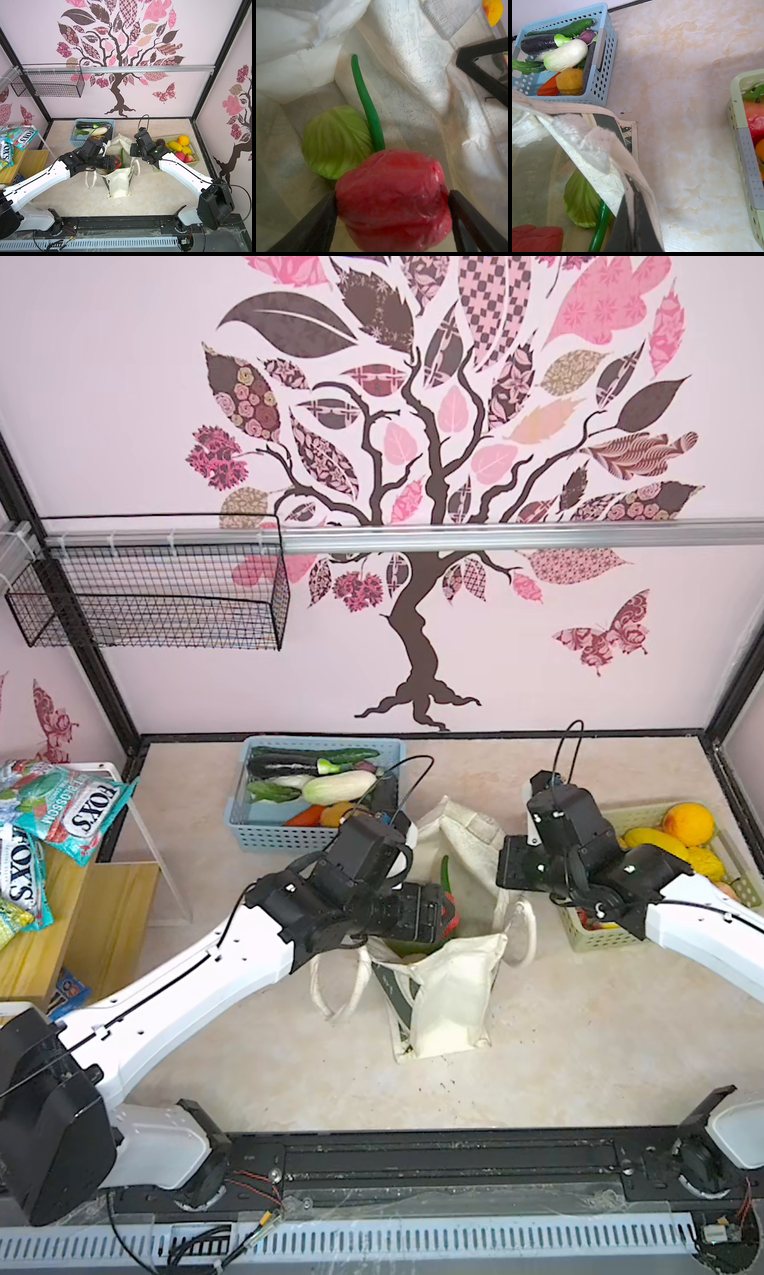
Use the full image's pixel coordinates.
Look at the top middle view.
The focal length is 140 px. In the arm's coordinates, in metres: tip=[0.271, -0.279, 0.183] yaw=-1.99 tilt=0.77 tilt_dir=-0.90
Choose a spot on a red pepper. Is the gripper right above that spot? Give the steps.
Red pepper: at (395, 178)
Where the gripper would land: (390, 201)
Gap right in the picture ≈ -0.004 m
Gap up in the picture ≈ 0.017 m
Picture right, in the arm's axes = (cos(yaw), sin(yaw)) = (cos(-1.99), sin(-1.99)) = (-0.407, -0.913)
Picture up, in the arm's axes = (-sin(yaw), cos(yaw)) = (0.913, -0.407)
Move = gap right × picture right + gap up × picture up = -0.004 × (-0.407, -0.913) + 0.017 × (0.913, -0.407) = (0.017, -0.003) m
Target = tip + move = (0.271, -0.279) + (0.017, -0.003) = (0.288, -0.282) m
Distance to move = √(0.017² + (-0.003)²) = 0.017 m
Lined up (within 0.02 m)? 0.017 < 0.02, so yes
